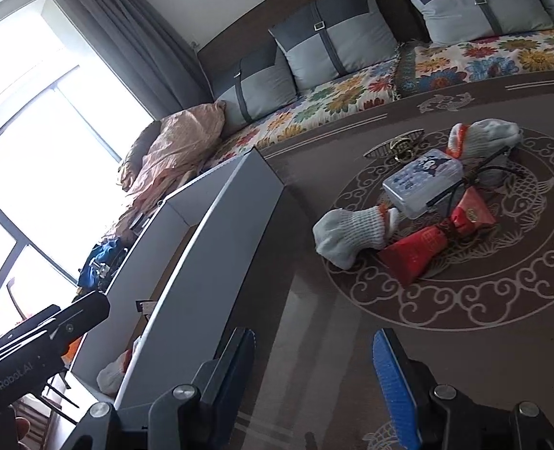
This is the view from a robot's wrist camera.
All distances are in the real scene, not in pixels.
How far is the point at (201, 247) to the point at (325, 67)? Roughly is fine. 1.2 meters
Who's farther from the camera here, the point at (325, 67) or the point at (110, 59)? the point at (110, 59)
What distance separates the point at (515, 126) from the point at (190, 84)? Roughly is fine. 2.0 meters
